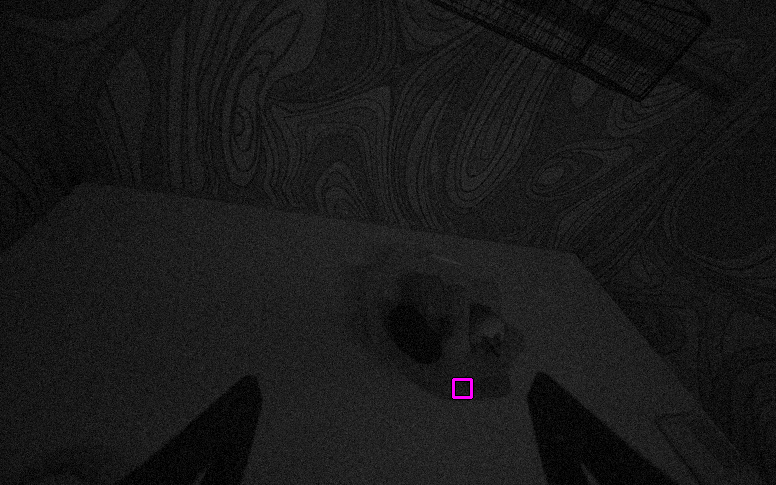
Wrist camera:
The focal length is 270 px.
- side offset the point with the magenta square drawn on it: Right 9.7 centimetres.
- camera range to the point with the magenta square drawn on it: 35.7 centimetres.
